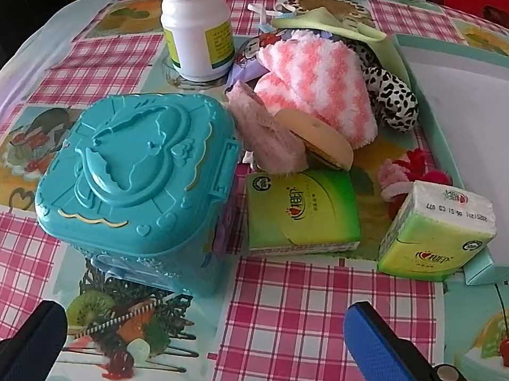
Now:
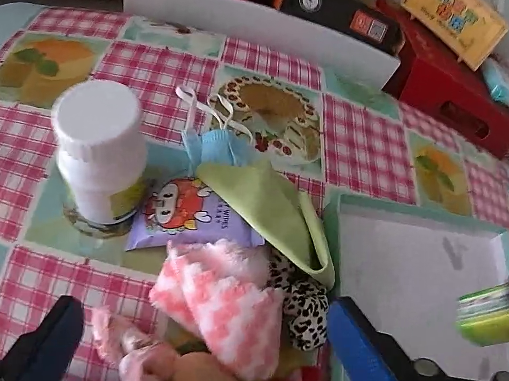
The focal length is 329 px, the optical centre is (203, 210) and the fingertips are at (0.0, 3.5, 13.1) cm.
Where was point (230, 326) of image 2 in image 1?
[316, 70]
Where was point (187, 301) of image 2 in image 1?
[277, 75]
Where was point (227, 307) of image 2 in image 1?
[310, 57]
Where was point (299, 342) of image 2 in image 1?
[392, 113]
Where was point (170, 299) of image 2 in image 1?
[266, 95]
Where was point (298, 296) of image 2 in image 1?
[375, 71]
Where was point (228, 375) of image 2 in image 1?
[328, 124]
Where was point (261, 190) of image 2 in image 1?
[327, 13]
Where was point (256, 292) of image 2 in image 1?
[330, 42]
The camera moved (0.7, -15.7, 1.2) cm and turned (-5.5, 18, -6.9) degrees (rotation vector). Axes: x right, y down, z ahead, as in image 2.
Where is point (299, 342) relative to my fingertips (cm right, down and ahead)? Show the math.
Match in image 1: (392, 113)
Lens distortion: too large to triangulate
Depth by eye ~ 19.7 cm
Right of the camera ~ 6.4 cm
Down from the camera ~ 8.6 cm
Offset = (right, down, depth) - fingertips = (6.4, 8.6, 19.7) - (0.0, 3.5, 13.1) = (6.4, 5.1, 6.6) cm
Between the fingers? no
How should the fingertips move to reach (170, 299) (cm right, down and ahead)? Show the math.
Match in image 1: (266, 95)
Lens distortion: small
With the camera's turn undone = (266, 95) rotated by (5.5, -18, 6.9) degrees = (178, 63)
Parallax in y = 63 - 299 = -236 px
Pixels from centre = 63 - 210 = -147 px
Depth = (focal length * move down - pixels from centre * move ahead) / parallax = (329 * (-15.7) - (-147) * 1.2) / (-236) = (-5165.3 - (-176.4)) / (-236) = -4988.9 / (-236) = 21.1 cm
Right of the camera ~ -2.2 cm
Down from the camera ~ 5.9 cm
Offset = (right, down, depth) - fingertips = (-2.2, 5.9, 21.1) - (0.0, 3.5, 13.1) = (-2.2, 2.4, 8.0) cm
Between the fingers? no
